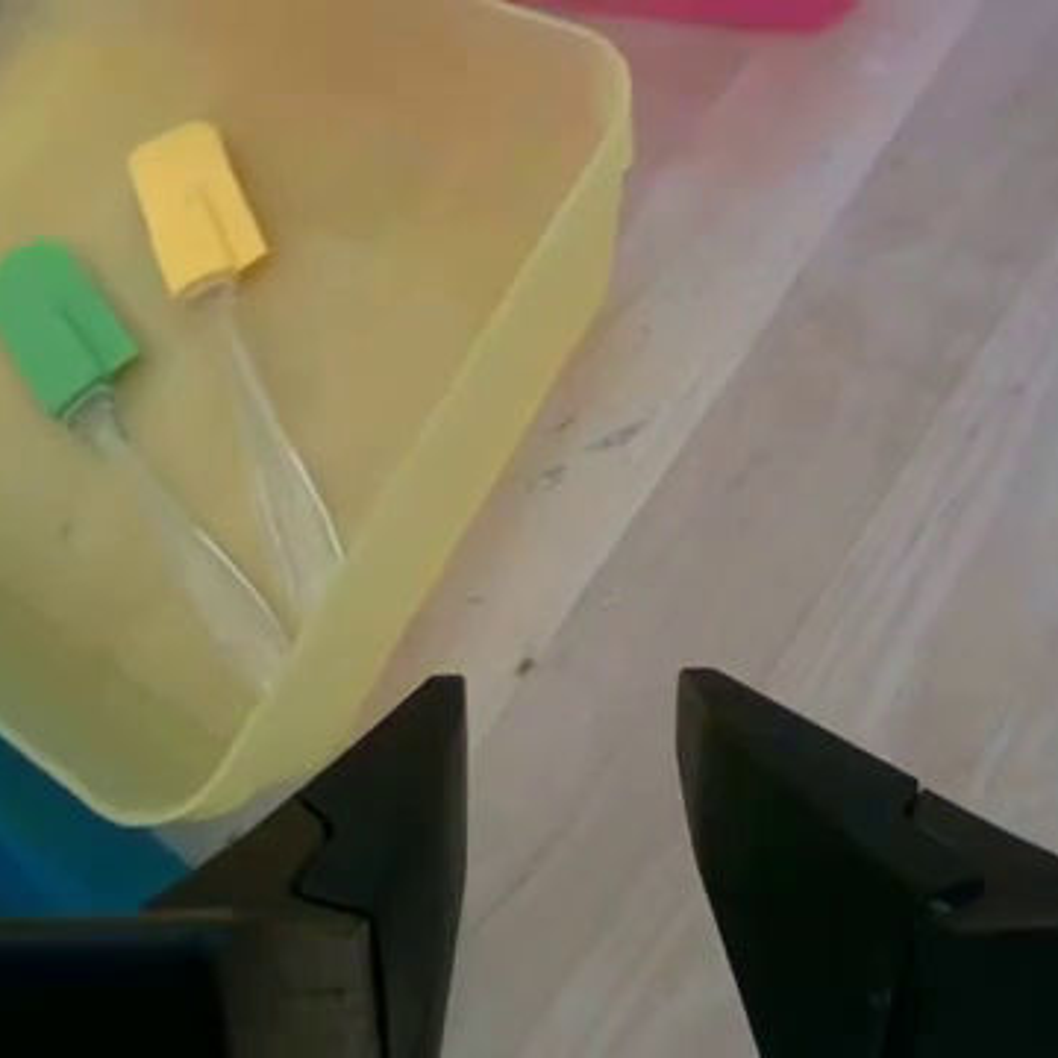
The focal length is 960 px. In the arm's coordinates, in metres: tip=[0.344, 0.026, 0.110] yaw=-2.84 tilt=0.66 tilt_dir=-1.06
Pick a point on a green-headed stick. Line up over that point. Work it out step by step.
Green-headed stick: pixel (57, 327)
Going straight down, the gripper lands at: (602, 768)
Error right in the picture ≈ -0.155 m
Error up in the picture ≈ 0.130 m
Picture right, in the arm's axes = (cos(yaw), sin(yaw)) = (cos(-2.84), sin(-2.84)) = (-0.955, -0.297)
Picture up, in the arm's axes = (-sin(yaw), cos(yaw)) = (0.297, -0.955)
Move = error right * picture right + error up * picture up = -0.155 * (-0.955, -0.297) + 0.130 * (0.297, -0.955) = (0.187, -0.078) m
Goal = tip + move = (0.344, 0.026) + (0.187, -0.078) = (0.531, -0.052) m
Distance to move = sqrt(0.187^2 + (-0.078)^2) = 0.203 m
Lined up before moving (within 0.02 m)? 0.203 >= 0.02, so no
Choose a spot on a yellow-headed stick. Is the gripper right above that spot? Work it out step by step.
Yellow-headed stick: pixel (201, 204)
Going straight down, the gripper lands at: (602, 768)
Error right in the picture ≈ -0.111 m
Error up in the picture ≈ 0.164 m
Picture right, in the arm's axes = (cos(yaw), sin(yaw)) = (cos(-2.84), sin(-2.84)) = (-0.955, -0.297)
Picture up, in the arm's axes = (-sin(yaw), cos(yaw)) = (0.297, -0.955)
Move = error right * picture right + error up * picture up = -0.111 * (-0.955, -0.297) + 0.164 * (0.297, -0.955) = (0.155, -0.124) m
Goal = tip + move = (0.344, 0.026) + (0.155, -0.124) = (0.499, -0.098) m
Distance to move = sqrt(0.155^2 + (-0.124)^2) = 0.198 m
Lined up (within 0.02 m)? 0.198 >= 0.02, so no
